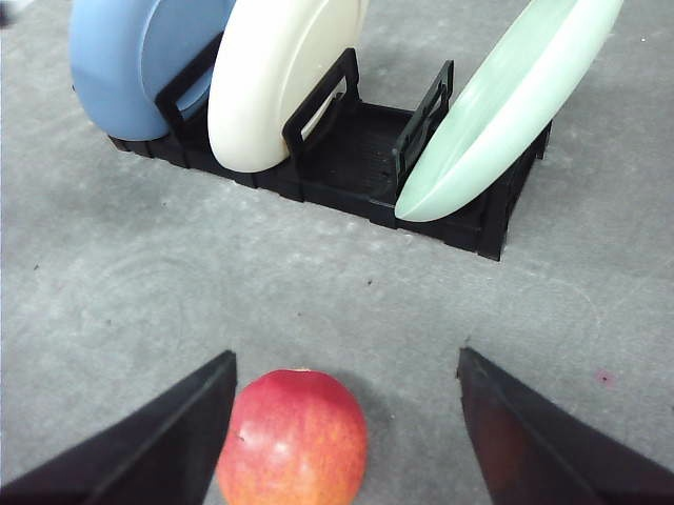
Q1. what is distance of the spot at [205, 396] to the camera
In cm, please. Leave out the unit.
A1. 10

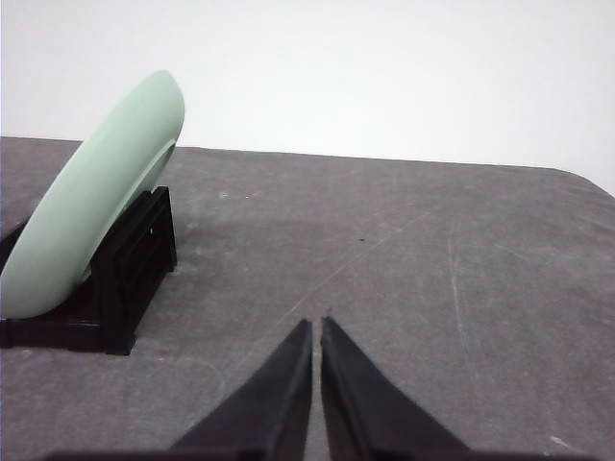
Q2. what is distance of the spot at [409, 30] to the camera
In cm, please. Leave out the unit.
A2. 63

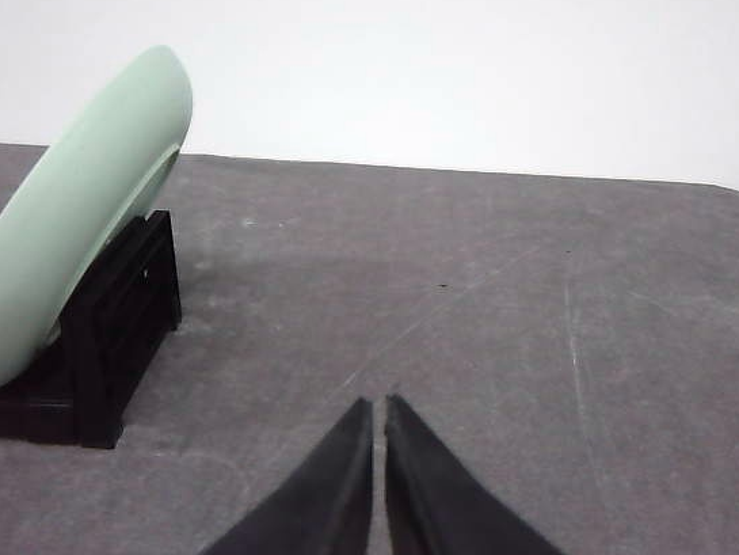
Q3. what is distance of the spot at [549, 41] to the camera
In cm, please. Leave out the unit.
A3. 65

